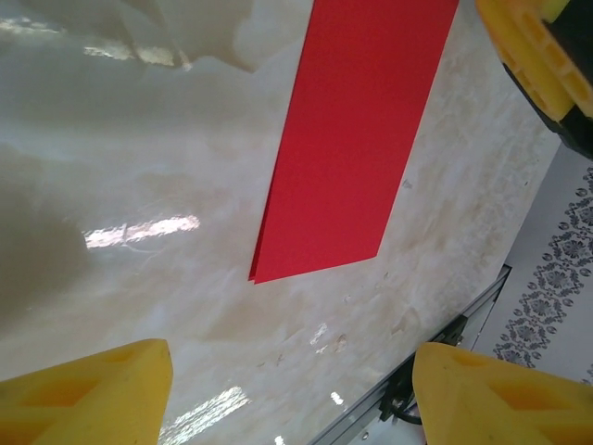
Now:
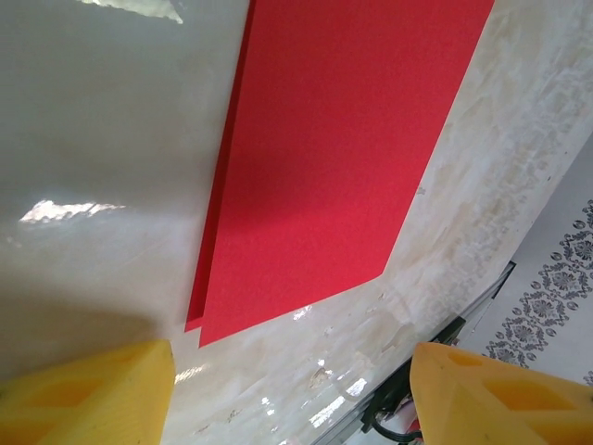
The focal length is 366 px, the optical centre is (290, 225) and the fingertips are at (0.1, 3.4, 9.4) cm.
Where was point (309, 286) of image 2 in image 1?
[325, 254]
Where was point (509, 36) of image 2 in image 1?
[459, 72]
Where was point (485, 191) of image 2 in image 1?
[464, 190]
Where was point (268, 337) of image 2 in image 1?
[306, 292]
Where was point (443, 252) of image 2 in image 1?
[435, 242]
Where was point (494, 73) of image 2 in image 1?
[453, 97]
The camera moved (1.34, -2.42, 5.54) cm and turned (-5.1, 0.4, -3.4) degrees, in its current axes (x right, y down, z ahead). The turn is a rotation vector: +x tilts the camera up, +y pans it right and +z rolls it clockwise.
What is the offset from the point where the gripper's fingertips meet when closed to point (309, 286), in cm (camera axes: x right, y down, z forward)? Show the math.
Match in image 1: (325, 254)
Lens distortion: small
Without the rotation = (325, 254) rotated by (5.1, -0.4, 3.4) degrees = (322, 223)
Shift in y = 223 - 286 = -63 px
Pixels from centre = 223 - 225 = -2 px
Depth = (focal length · move down - pixels from centre · move ahead) / shift = (366 · (-2.42) - (-2) · 5.54) / (-63) = (-885.72 - (-11.08)) / (-63) = -874.64 / (-63) = 13.9 cm
Right of the camera = (x - centre x) · depth / focal length = (309 - 290) · 13.9 / 366 = 0.7 cm
Down from the camera = (y - centre y) · depth / focal length = (286 - 225) · 13.9 / 366 = 2.3 cm
Offset = (right, down, depth) - fingertips = (0.7, 2.3, 13.9) - (0.1, 3.4, 9.4) = (0.6, -1.1, 4.5) cm
Is that point where the fingertips would close? no
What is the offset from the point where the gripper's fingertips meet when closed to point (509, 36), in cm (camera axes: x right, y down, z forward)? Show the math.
Match in image 1: (459, 72)
Lens distortion: small
Without the rotation = (459, 72) rotated by (5.1, -0.4, 3.4) degrees = (473, 44)
Shift in x = 473 - 509 = -36 px
Pixels from centre = 473 - 290 = 183 px
Depth = (focal length · move right - pixels from centre · move ahead) / shift = (366 · 1.34 - 183 · 5.54) / (-36) = (490.44 - 1013.82) / (-36) = -523.38 / (-36) = 14.5 cm
Right of the camera = (x - centre x) · depth / focal length = (509 - 290) · 14.5 / 366 = 8.7 cm
Down from the camera = (y - centre y) · depth / focal length = (36 - 225) · 14.5 / 366 = -7.5 cm
Offset = (right, down, depth) - fingertips = (8.7, -7.5, 14.5) - (0.1, 3.4, 9.4) = (8.6, -10.9, 5.1) cm
Is that point where the fingertips would close? no
